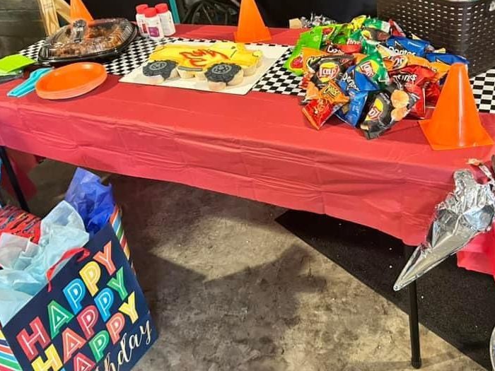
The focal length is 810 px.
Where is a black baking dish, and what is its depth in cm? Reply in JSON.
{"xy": [88, 42], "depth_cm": 282.3}
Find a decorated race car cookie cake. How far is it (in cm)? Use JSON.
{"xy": [203, 63], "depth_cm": 253.1}
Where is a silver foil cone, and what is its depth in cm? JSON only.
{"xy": [452, 226], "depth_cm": 190.3}
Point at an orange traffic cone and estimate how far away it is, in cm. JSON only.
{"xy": [455, 115], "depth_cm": 199.1}
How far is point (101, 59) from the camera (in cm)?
277.8
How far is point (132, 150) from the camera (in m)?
2.42
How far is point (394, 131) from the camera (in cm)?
209.6
